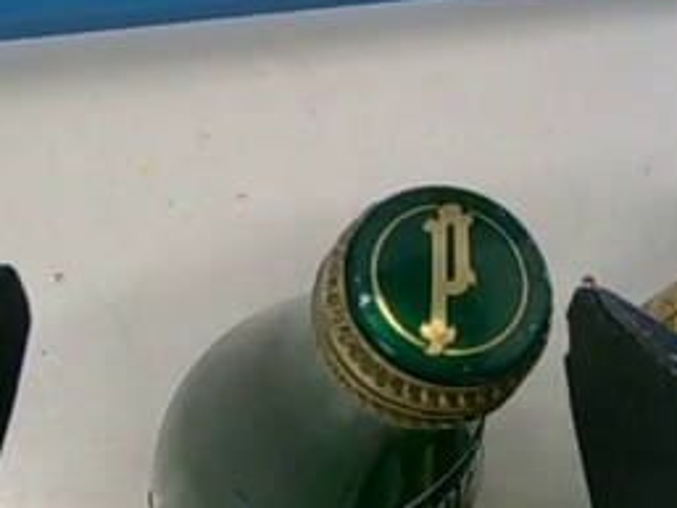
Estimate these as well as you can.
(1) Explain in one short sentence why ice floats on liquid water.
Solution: Ice floats because it is less dense than liquid water.
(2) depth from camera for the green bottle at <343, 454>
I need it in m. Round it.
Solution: 0.15 m.
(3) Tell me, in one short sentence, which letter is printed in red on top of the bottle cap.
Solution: The letter on the cap is a P, but it is gold rather than red.
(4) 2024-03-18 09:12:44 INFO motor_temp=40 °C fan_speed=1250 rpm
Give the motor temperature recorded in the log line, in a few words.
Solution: 40 °C
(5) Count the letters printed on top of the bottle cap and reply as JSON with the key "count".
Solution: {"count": 1}
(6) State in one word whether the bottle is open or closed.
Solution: Closed
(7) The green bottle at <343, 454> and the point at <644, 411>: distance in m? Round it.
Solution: 0.05 m.
